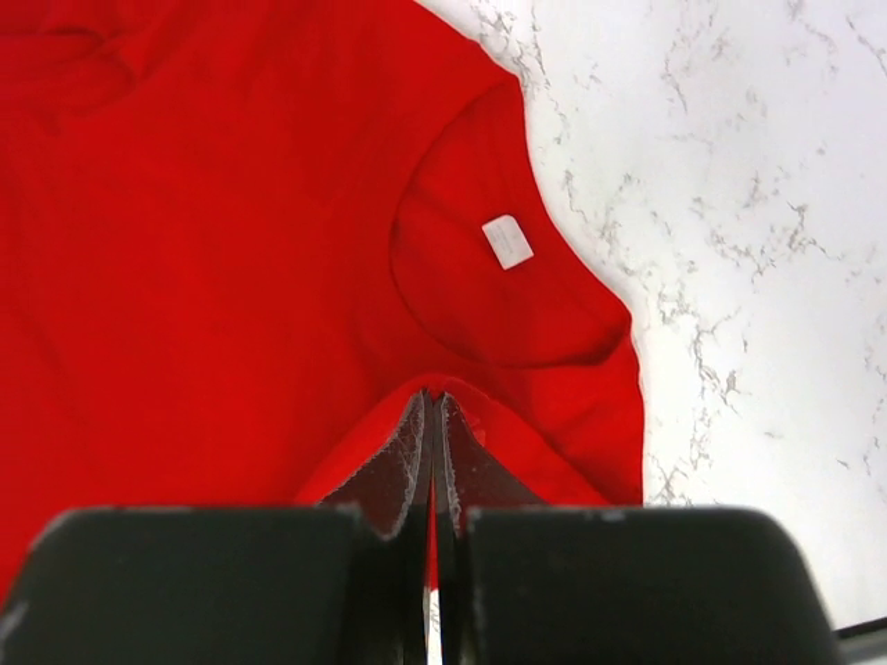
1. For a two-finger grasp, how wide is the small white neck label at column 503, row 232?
1.8 centimeters
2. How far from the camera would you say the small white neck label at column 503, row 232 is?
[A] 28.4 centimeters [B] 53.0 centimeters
A
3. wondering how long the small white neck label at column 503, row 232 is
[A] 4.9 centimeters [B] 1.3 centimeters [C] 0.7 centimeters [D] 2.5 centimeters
D
